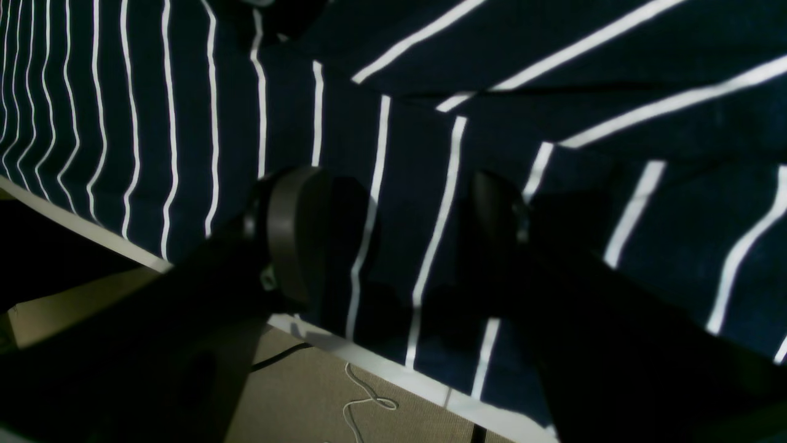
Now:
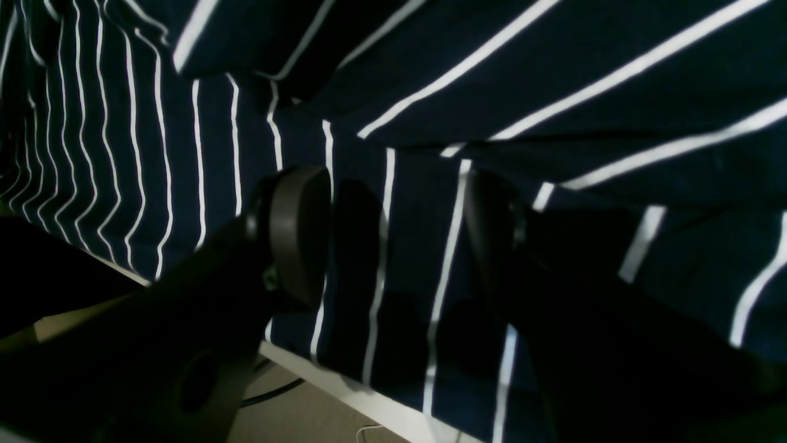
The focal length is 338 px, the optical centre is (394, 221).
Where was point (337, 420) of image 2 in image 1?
[320, 402]
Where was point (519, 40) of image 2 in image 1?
out of view
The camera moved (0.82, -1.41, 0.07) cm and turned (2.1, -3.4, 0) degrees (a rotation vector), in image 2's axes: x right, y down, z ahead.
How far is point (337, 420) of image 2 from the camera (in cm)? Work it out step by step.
Match in image 1: (320, 402)
Lens distortion: small
With the camera's turn undone = (320, 402) rotated by (-2.1, 3.4, 0) degrees = (339, 416)
Parallax in y = 416 - 420 = -4 px, too small to triangulate
Depth ≈ 117.3 cm
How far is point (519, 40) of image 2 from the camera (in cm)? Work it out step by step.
Match in image 1: out of view, so can't triangulate
Depth ≈ 8.5 cm
